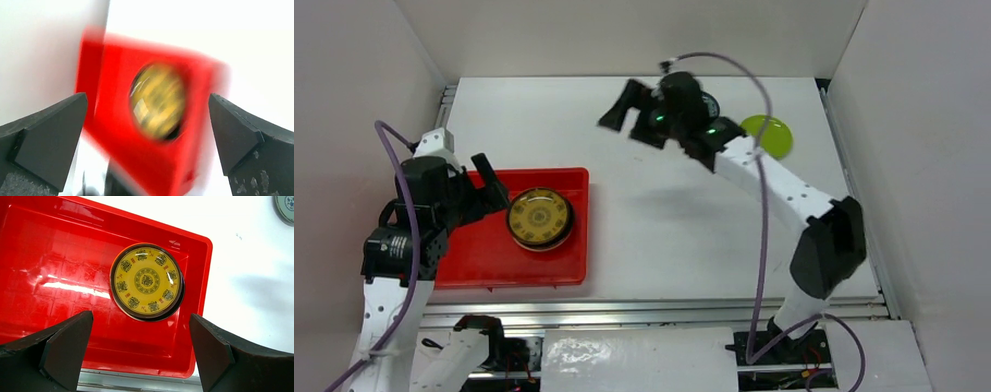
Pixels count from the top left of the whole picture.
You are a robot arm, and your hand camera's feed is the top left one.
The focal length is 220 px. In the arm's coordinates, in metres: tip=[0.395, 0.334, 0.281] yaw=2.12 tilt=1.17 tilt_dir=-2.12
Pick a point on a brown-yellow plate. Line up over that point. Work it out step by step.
Brown-yellow plate: at (158, 100)
Going straight down, the gripper lands at: (277, 94)
Error right in the picture ≈ -0.208 m
Error up in the picture ≈ -0.012 m
Picture right, in the arm's axes = (cos(yaw), sin(yaw)) = (cos(2.12), sin(2.12)) = (-0.522, 0.853)
Picture up, in the arm's axes = (-sin(yaw), cos(yaw)) = (-0.853, -0.522)
Move = error right · picture right + error up · picture up = -0.208 · (-0.522, 0.853) + (-0.012) · (-0.853, -0.522) = (0.119, -0.171) m
New position = tip + move = (0.395, 0.334) + (0.119, -0.171) = (0.514, 0.163) m
Length of the move = √(0.119² + (-0.171)²) = 0.208 m
Already lined up (within 0.02 m)? 0.208 ≥ 0.02, so no
